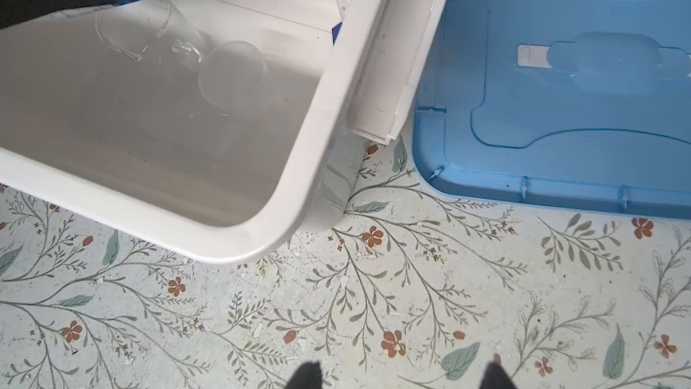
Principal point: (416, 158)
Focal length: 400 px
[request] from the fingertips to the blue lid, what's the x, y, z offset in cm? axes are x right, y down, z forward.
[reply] 20.0, -11.2, 23.6
